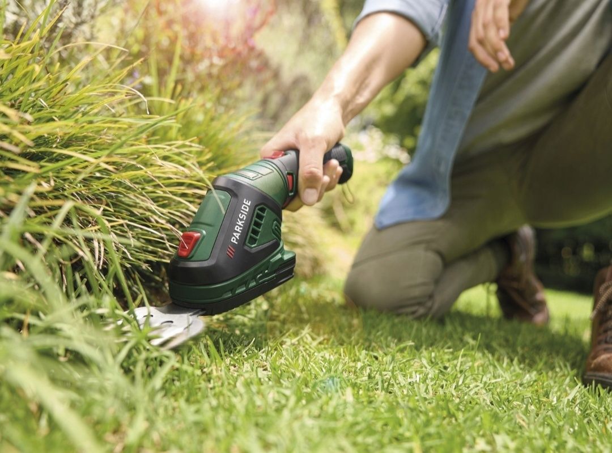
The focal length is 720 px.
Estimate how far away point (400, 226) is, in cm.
122.2
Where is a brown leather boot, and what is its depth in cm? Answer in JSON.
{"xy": [521, 281], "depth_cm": 130.4}
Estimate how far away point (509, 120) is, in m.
1.142
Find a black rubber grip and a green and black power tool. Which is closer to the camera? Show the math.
Black rubber grip: pixel (342, 159), depth ~ 93.0 cm
Green and black power tool: pixel (234, 242), depth ~ 78.5 cm
Comparison: 78.5 < 93.0
Closer to the camera: green and black power tool
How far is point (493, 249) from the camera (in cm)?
128.1
